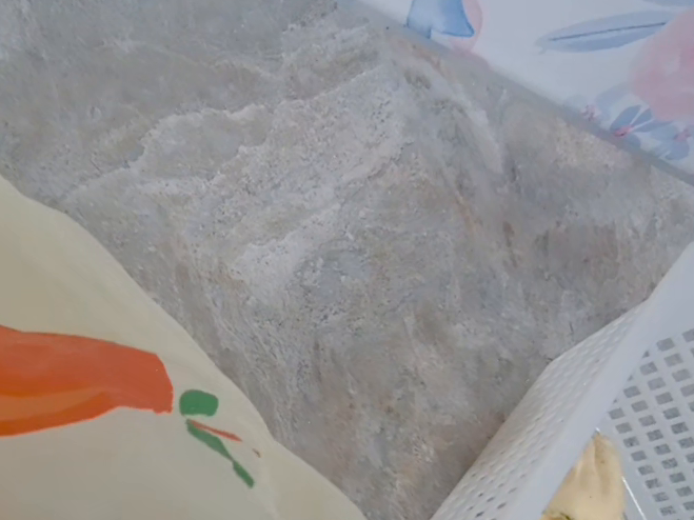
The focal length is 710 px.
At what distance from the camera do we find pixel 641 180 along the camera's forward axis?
2.095ft

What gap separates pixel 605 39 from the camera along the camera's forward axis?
56.1 centimetres

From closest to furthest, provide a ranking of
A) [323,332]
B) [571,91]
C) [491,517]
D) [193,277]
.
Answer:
[491,517]
[193,277]
[323,332]
[571,91]

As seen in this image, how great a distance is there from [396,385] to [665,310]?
5.22 inches

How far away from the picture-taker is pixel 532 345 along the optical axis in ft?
1.571

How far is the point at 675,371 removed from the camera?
48.2 centimetres

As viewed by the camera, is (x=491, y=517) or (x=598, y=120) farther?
(x=598, y=120)

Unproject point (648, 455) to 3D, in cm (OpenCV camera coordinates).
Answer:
(19.5, 12.7, 50.6)

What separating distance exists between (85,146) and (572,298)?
34.7cm

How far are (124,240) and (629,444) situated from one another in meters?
0.373

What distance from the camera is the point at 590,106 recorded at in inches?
24.58

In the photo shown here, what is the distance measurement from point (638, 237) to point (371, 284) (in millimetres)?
294

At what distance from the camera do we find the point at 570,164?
0.570 m

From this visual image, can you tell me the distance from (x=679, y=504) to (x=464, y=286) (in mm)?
215

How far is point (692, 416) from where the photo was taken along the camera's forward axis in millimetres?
490

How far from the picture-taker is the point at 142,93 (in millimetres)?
337

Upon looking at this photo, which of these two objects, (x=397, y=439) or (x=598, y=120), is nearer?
(x=397, y=439)

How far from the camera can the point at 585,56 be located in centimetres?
57.2

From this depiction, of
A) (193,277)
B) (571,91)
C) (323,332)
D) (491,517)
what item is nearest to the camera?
(491,517)

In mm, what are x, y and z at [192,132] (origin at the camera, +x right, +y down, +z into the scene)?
(-77, -56, 349)

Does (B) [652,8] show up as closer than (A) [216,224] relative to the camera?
No

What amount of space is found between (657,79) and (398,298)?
0.306 metres

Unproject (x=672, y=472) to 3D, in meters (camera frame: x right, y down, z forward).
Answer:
(0.210, 0.137, 0.505)
